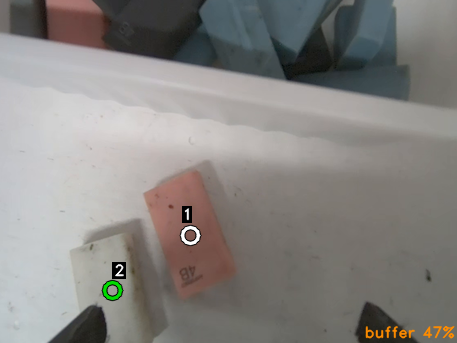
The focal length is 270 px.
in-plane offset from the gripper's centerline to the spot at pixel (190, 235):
left: 1.8 centimetres and up: 1.2 centimetres
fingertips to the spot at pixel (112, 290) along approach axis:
1.6 centimetres
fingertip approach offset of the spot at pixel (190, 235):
2.7 centimetres
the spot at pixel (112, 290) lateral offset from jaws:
left: 4.9 centimetres
